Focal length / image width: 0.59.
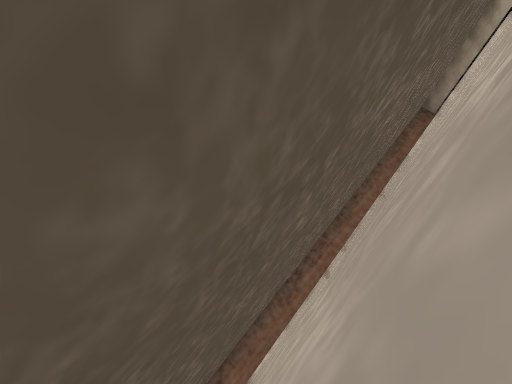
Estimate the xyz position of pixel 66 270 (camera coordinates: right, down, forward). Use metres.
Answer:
(-0.137, 0.057, 0.224)

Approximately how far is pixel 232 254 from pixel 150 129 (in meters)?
0.395

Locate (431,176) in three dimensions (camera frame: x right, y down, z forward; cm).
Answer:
(14.4, -1.3, 25.4)

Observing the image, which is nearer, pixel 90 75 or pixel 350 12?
pixel 90 75

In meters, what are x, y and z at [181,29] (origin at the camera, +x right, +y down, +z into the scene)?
(-0.044, -0.096, 0.182)

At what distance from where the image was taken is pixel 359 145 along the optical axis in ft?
3.658

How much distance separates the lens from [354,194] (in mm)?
2579

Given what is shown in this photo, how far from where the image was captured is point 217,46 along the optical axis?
0.216 m

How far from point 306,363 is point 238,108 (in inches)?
8.44

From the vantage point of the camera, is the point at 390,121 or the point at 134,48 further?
the point at 390,121

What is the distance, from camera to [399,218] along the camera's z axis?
0.872 ft

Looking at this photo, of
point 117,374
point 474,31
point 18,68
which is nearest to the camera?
point 18,68

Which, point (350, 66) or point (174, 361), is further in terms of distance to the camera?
point (174, 361)

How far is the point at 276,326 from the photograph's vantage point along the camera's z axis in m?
1.917

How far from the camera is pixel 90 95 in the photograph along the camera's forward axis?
160 mm

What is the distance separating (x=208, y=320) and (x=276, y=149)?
1.650 feet

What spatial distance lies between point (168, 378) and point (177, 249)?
57.4cm

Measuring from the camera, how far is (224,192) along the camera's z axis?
0.374m

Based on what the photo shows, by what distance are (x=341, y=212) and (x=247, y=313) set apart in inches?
54.32

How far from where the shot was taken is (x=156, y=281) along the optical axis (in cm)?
36.4

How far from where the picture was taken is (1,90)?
127 mm

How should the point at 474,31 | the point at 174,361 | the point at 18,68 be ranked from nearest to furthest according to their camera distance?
the point at 18,68
the point at 174,361
the point at 474,31

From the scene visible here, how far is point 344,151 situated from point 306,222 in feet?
1.140
